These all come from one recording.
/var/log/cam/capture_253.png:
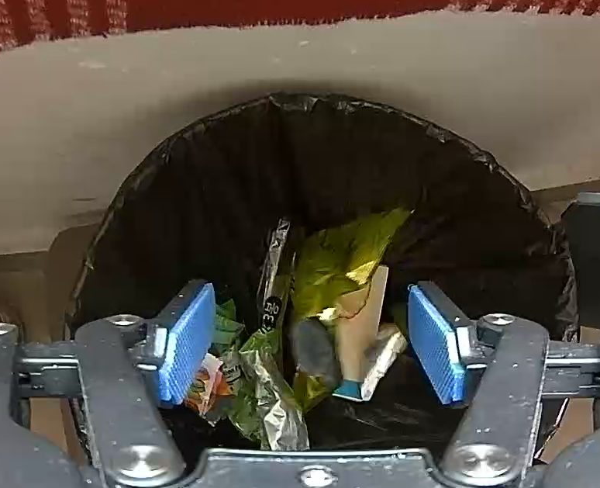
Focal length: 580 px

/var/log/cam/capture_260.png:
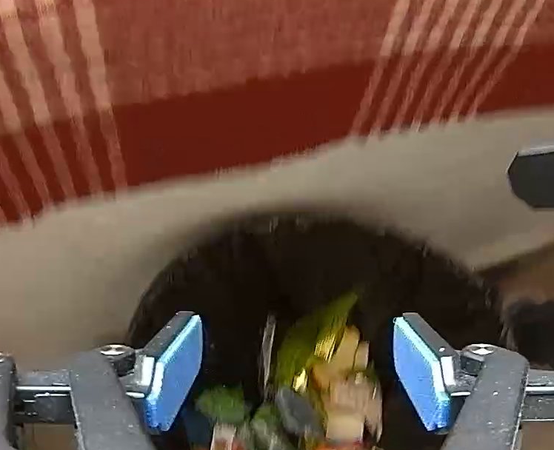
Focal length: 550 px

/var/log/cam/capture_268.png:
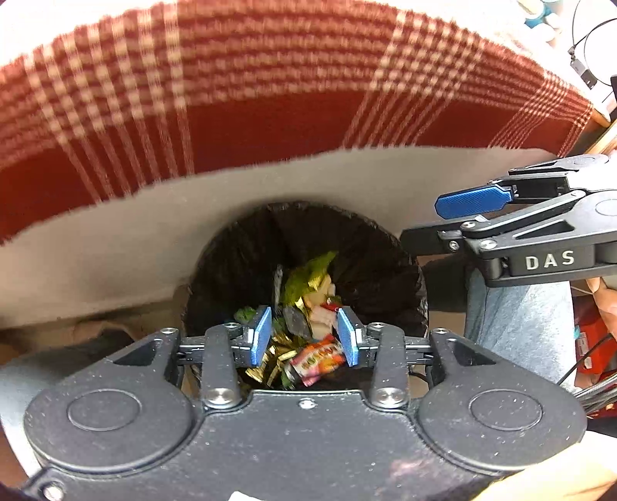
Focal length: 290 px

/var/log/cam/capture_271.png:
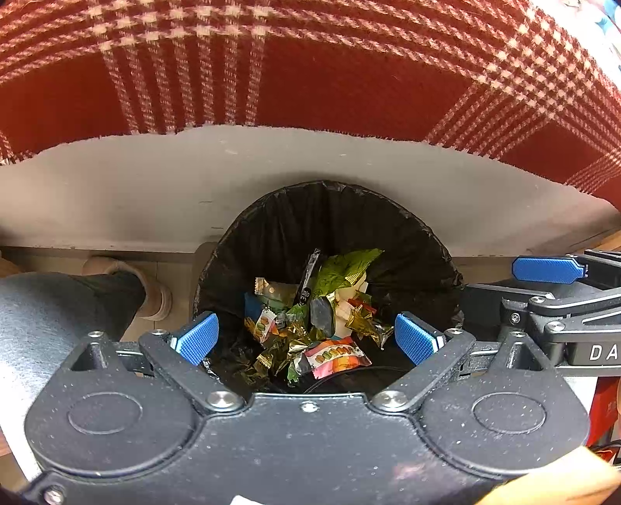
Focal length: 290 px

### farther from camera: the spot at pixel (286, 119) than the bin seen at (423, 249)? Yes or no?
No

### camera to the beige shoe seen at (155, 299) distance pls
22.6 inches

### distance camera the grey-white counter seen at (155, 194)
14.0 inches

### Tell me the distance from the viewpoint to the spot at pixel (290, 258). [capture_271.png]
15.2 inches

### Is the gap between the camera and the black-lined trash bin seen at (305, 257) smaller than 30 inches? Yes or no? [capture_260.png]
Yes

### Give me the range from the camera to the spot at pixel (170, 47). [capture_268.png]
4.2 inches

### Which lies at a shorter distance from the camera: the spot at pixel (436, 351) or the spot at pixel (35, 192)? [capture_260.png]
The spot at pixel (436, 351)

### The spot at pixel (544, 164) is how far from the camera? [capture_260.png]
6.1 inches

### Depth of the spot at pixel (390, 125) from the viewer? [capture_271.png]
7.1 inches

